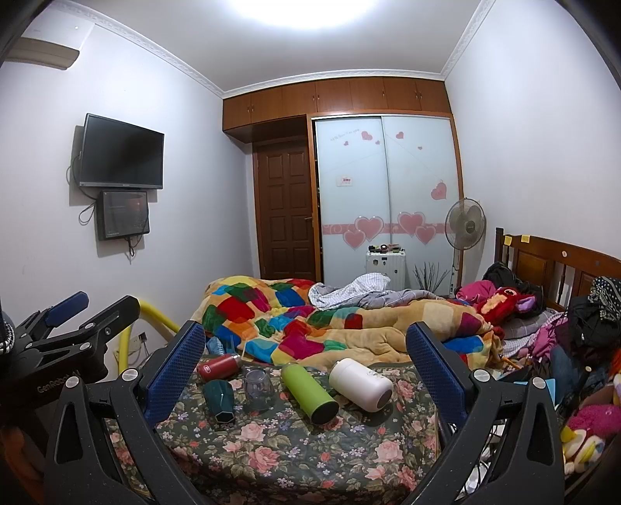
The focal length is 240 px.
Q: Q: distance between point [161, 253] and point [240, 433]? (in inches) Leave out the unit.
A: 62.4
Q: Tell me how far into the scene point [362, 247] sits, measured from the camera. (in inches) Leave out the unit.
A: 92.5
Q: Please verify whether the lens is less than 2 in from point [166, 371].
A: no
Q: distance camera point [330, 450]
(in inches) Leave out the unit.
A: 13.4
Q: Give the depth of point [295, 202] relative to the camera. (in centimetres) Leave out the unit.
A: 302.7
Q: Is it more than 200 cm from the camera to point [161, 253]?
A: no
